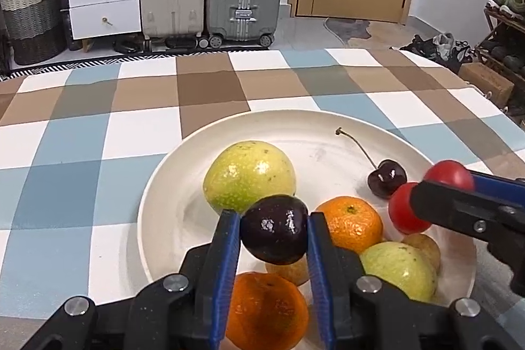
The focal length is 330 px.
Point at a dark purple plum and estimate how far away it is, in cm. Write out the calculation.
Pixel: (273, 236)
Edges: (272, 263), (274, 195)
Span in the image = sqrt((274 - 272)^2 + (263 - 195)^2) = 68 px
Actual span: about 2.6 cm
Depth = focal length * actual span / span in the image = 330 * 2.6 / 68 = 12.6 cm
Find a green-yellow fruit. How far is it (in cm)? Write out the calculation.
Pixel: (249, 174)
Edges: (203, 191), (289, 160)
Span in the image = sqrt((289 - 203)^2 + (191 - 160)^2) = 91 px
Actual span: about 6.2 cm
Depth = focal length * actual span / span in the image = 330 * 6.2 / 91 = 22.5 cm
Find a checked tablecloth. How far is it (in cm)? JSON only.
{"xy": [40, 185], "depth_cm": 25.2}
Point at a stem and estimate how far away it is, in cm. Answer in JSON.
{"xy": [362, 149], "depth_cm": 31.1}
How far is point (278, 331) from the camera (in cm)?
14.4
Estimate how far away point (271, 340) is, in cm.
14.3
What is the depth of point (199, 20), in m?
1.725
